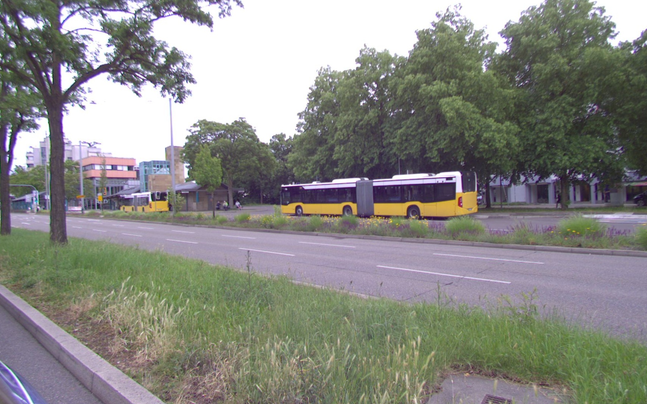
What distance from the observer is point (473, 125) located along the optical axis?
79.7 feet

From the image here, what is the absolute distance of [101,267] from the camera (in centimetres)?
747

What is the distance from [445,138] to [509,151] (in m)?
4.10

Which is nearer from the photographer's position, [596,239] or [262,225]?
[596,239]

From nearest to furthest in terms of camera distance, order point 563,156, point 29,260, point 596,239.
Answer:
point 29,260 < point 596,239 < point 563,156

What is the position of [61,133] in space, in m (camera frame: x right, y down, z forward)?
(-8.02, -2.03, 11.47)

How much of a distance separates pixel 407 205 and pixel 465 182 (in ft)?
13.3

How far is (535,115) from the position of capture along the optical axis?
2668cm

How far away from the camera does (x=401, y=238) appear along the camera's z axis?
15763 mm

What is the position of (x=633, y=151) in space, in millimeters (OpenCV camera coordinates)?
(21724, -3464, 26548)

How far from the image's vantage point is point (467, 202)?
77.7 feet

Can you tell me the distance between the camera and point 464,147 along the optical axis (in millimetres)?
27528

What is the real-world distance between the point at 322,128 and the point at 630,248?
31.9 metres

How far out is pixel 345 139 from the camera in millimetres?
31864

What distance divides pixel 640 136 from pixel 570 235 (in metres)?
19.6

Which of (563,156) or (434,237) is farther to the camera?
(563,156)

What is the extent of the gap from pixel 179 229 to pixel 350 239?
47.5 ft

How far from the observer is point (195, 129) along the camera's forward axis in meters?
53.7

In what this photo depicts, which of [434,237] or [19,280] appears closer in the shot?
[19,280]

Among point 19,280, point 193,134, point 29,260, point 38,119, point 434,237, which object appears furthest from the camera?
point 193,134

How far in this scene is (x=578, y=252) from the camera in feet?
37.2

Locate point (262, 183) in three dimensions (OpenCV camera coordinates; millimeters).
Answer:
(-12433, -3707, 76969)

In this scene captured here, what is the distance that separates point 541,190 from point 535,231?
4743 centimetres
